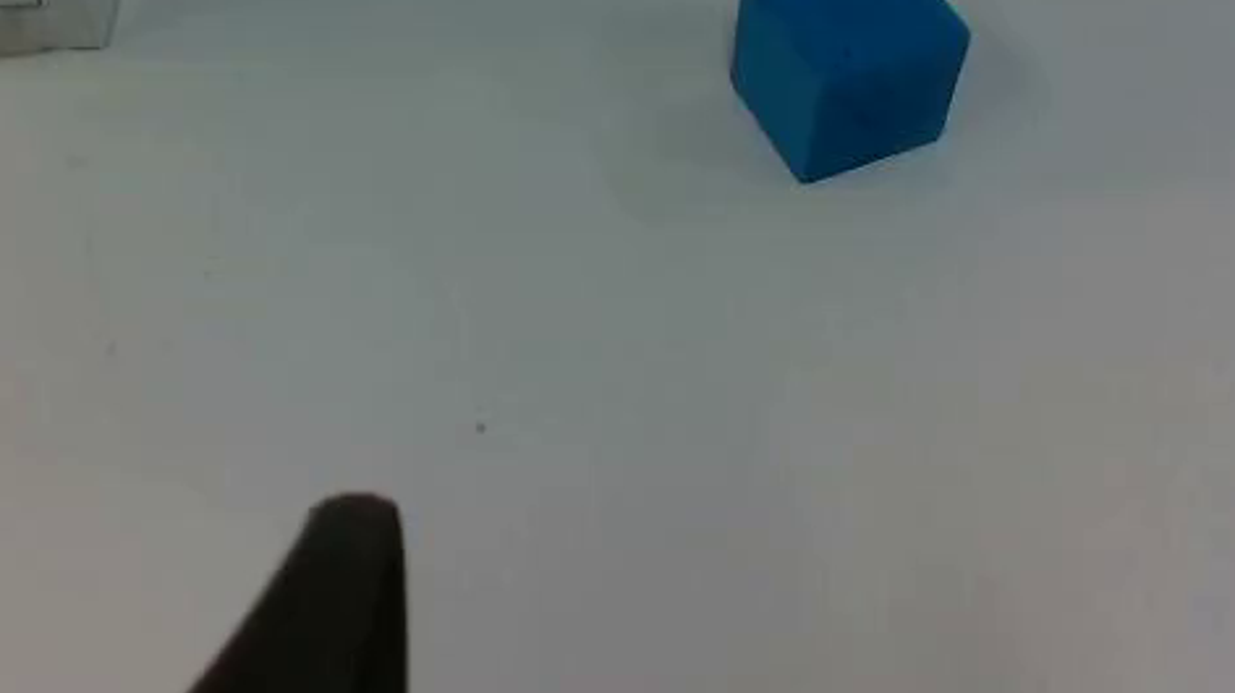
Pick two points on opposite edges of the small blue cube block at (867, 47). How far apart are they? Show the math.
True span ≈ 7.4 cm
Endpoints: (738, 91), (959, 17)
Apparent span = √((959 − 738)² + (91 − 17)²) = 233 px
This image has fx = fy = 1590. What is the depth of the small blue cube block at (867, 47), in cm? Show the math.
Depth = focal length × true span / apparent span = 1590 × 7.4 / 233 = 50.5 cm
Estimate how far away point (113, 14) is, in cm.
55.7
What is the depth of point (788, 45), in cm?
47.1
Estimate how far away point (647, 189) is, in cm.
49.9
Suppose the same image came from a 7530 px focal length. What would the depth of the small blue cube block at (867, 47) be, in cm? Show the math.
Depth = focal length × true span / apparent span = 7530 × 7.4 / 233 = 239.2 cm
